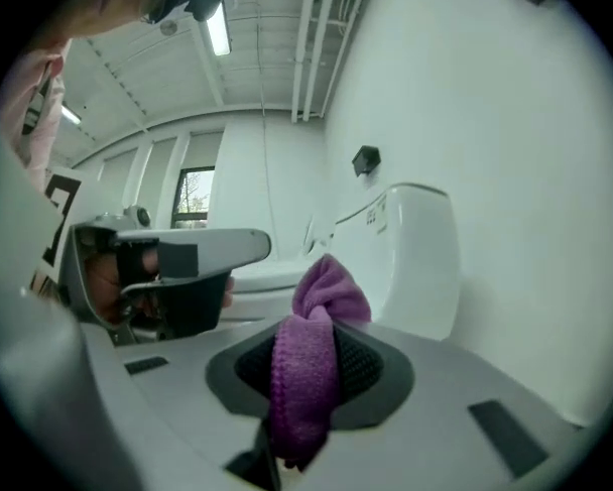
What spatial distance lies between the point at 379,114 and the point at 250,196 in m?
1.636

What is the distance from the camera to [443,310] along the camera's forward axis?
0.696 feet

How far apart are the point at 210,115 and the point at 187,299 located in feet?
10.626

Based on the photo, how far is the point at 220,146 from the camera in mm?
1835

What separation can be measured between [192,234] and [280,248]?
5.760 ft

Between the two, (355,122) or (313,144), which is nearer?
(355,122)

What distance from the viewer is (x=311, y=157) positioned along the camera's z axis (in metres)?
1.957

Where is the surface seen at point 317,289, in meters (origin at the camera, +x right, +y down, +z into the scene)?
(0.007, 0.032, 0.107)

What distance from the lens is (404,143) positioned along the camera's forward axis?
0.548 metres

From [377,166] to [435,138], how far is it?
0.422 metres

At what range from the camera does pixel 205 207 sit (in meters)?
2.017

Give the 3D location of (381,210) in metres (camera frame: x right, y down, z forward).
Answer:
(0.153, -0.072, 0.287)

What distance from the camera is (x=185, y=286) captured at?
8.7 cm

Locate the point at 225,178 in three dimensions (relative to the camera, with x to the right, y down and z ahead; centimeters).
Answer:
(-109.5, -88.6, 181.1)

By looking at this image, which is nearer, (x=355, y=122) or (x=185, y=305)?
(x=185, y=305)

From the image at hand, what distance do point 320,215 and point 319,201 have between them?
7.51 inches

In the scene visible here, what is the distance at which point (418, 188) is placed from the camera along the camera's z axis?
0.238 m

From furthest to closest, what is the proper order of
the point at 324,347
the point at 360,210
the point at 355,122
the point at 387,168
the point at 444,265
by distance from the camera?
the point at 355,122, the point at 387,168, the point at 360,210, the point at 444,265, the point at 324,347

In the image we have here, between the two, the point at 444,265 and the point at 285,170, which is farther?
the point at 285,170

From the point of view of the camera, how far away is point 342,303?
101mm

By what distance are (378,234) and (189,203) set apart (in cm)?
268.1

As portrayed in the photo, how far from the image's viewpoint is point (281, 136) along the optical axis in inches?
76.82

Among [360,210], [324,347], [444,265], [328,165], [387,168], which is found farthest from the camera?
[328,165]
